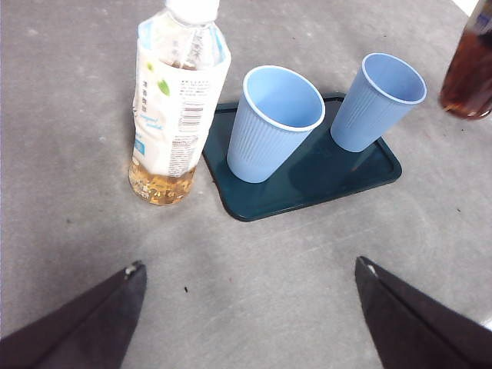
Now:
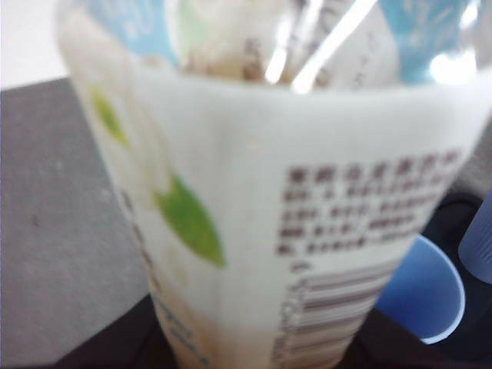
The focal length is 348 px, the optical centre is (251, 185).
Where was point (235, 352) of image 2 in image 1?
out of view
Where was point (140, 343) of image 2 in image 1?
on the gripper
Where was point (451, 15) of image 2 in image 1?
out of view
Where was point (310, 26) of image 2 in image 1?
out of view
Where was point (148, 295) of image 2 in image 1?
on the gripper
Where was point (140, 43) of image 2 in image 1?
out of view
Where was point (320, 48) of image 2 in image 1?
out of view
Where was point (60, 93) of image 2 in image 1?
out of view
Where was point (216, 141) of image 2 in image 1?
out of view
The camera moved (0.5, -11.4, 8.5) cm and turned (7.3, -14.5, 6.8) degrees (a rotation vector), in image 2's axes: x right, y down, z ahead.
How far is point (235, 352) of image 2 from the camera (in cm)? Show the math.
Same point in image 1: out of view, so can't triangulate
Depth ≈ 5.2 cm
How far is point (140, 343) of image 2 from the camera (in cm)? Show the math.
Same point in image 1: it moves with the camera, so can't triangulate
Depth ≈ 7.4 cm
